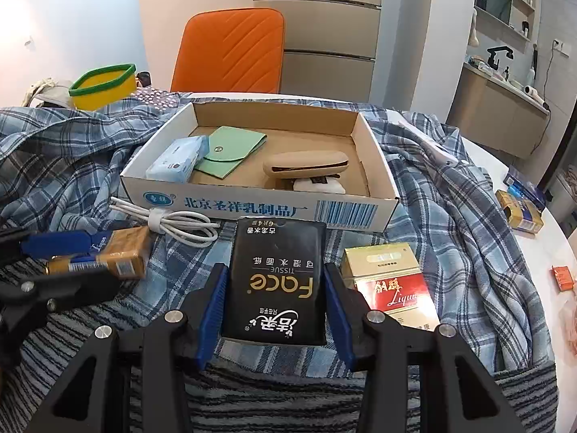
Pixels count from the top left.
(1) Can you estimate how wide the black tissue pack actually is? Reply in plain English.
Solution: Best guess: 42 millimetres.
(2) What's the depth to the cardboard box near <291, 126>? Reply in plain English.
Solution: 333 millimetres, roughly.
